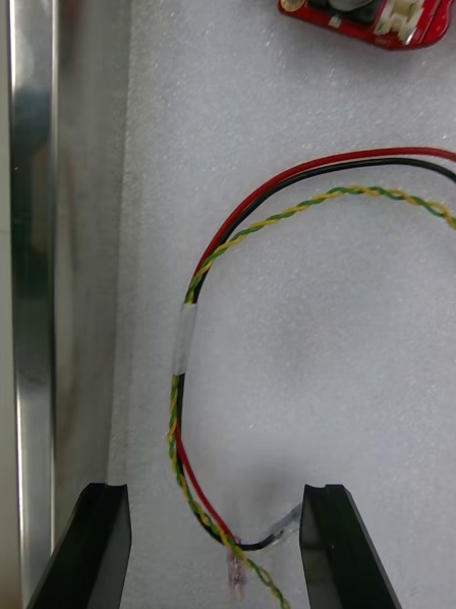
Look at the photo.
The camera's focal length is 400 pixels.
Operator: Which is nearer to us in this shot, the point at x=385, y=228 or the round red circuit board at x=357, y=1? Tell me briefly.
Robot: The round red circuit board at x=357, y=1.
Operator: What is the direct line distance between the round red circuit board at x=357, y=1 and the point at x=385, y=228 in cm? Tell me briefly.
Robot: Looks like 5.5 centimetres.
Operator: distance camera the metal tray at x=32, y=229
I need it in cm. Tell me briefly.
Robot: Roughly 9.6 centimetres from the viewpoint.
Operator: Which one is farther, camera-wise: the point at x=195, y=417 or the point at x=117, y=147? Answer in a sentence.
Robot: The point at x=195, y=417 lies farther out.
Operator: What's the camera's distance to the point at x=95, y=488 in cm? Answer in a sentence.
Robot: It's 9.7 centimetres away.
